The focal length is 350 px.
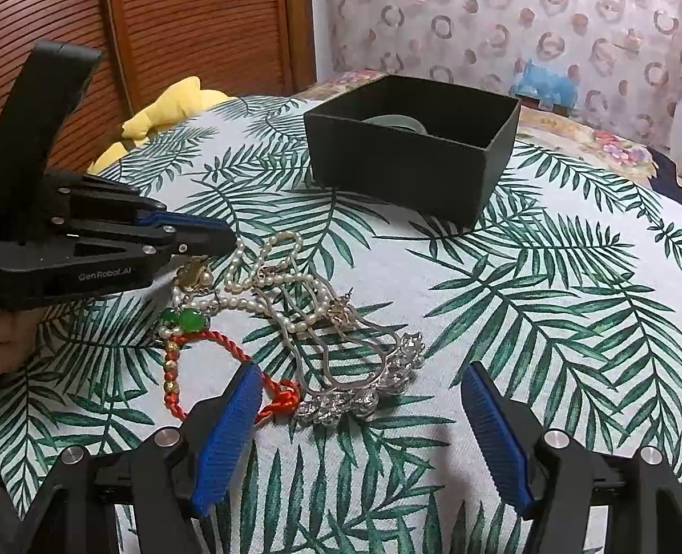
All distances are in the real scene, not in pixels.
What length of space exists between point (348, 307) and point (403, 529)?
0.352 feet

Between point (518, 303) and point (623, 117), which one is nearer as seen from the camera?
point (518, 303)

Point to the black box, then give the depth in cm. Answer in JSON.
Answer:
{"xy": [410, 163], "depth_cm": 20.5}

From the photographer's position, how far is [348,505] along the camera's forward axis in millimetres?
112

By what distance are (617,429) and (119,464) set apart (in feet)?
0.62

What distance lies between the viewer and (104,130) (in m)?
0.77

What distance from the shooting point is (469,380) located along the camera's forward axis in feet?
0.36

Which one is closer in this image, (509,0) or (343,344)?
(343,344)

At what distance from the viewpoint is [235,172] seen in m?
0.29

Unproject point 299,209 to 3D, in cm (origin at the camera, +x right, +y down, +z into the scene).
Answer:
(-2.9, -4.7, 24.2)

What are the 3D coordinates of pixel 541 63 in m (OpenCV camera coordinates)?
(1.101, -1.205, 1.461)

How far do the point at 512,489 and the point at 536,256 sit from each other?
6.42 inches

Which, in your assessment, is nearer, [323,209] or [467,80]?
[323,209]

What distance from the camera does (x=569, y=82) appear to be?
1.41 meters

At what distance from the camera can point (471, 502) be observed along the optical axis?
0.11m

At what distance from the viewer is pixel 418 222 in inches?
8.70

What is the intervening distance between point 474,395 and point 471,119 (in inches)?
10.00

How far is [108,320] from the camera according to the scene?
0.605ft
